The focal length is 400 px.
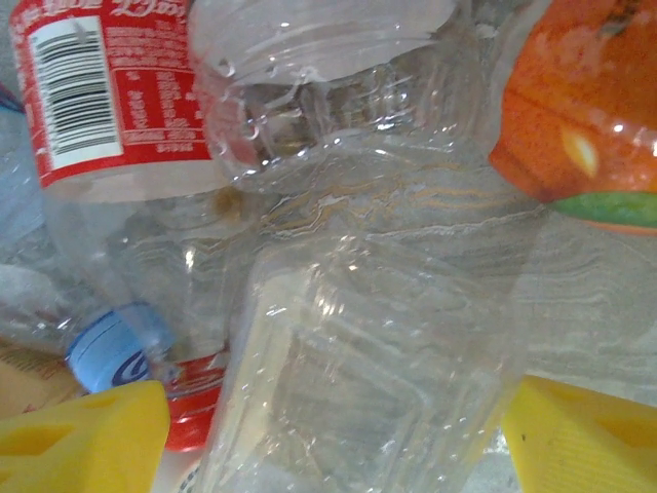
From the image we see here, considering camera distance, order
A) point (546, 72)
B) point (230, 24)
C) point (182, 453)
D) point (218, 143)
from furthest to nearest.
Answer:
point (182, 453), point (218, 143), point (230, 24), point (546, 72)

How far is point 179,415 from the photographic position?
0.387 ft

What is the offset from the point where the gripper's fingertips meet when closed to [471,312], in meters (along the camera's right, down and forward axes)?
(0.041, -0.016, 0.024)

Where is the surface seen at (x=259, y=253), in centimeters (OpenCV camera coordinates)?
(-2.7, 0.2, 15.1)

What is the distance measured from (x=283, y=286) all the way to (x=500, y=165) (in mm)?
93

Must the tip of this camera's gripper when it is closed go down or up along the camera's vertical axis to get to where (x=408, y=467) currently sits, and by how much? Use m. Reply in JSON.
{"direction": "down", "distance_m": 0.038}

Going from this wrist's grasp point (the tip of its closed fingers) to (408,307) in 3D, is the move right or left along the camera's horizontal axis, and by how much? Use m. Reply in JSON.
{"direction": "right", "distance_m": 0.024}

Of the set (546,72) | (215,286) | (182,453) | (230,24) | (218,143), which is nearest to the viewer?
(546,72)

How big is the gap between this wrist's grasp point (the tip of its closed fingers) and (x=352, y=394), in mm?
49

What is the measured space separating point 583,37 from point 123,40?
9.7 centimetres

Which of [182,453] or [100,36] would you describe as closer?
[100,36]

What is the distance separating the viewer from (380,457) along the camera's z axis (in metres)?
0.14

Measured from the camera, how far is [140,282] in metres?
0.14

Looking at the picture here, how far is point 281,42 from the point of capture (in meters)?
0.08

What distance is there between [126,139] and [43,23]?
1.37 inches

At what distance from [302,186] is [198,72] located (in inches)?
2.12

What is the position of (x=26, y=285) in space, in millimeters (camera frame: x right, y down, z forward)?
(-112, 14, 146)

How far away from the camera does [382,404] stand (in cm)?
13.4

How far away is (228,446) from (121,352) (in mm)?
67

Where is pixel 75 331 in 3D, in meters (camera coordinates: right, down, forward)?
(-0.089, 0.029, 0.139)

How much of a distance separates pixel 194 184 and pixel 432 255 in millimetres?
73

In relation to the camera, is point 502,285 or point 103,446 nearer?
point 103,446

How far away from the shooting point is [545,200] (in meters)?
0.07

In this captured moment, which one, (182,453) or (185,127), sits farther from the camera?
(182,453)

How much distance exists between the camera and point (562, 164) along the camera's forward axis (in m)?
0.06

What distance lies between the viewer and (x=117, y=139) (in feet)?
0.31

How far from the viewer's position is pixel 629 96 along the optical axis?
0.05 meters
